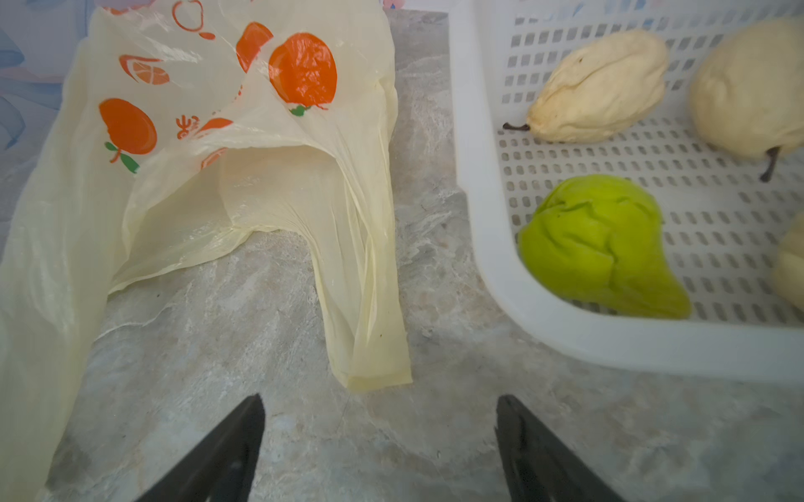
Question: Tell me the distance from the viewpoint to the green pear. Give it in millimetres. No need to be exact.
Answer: The green pear is at a depth of 142 mm.

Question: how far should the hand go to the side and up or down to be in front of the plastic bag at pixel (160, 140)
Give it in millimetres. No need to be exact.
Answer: The planar move that aligns the end effector with the plastic bag is 171 mm to the left and 63 mm up.

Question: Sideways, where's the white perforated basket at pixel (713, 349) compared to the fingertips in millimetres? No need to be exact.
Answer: The lateral offset of the white perforated basket from the gripper fingertips is 92 mm to the right.

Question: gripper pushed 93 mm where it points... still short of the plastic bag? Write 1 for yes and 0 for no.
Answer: 1

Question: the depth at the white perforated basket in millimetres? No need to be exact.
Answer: The distance from the camera to the white perforated basket comes out to 79 mm.

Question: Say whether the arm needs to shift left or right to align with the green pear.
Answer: The side of the gripper that the green pear is on is the right.

